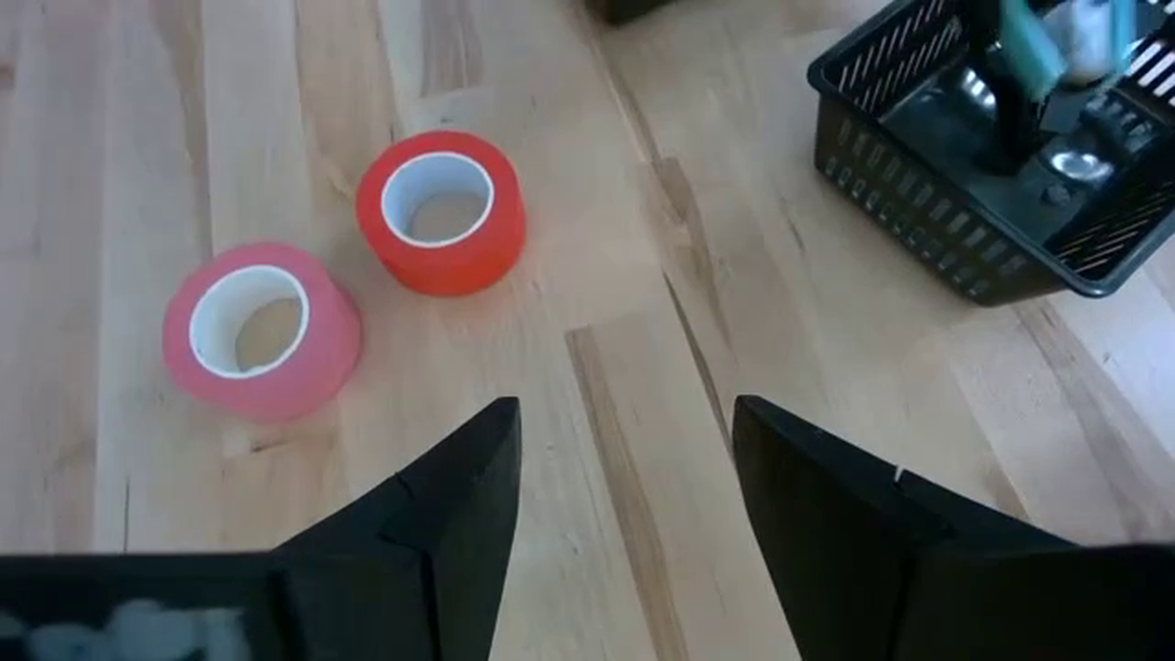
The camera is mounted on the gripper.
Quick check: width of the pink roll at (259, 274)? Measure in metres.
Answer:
0.066 metres
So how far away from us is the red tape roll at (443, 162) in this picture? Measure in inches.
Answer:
9.2 inches
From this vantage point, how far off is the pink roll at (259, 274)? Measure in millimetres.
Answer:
218 millimetres
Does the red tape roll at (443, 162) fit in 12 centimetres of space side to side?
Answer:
yes
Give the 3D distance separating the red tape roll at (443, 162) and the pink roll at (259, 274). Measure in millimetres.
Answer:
80 millimetres
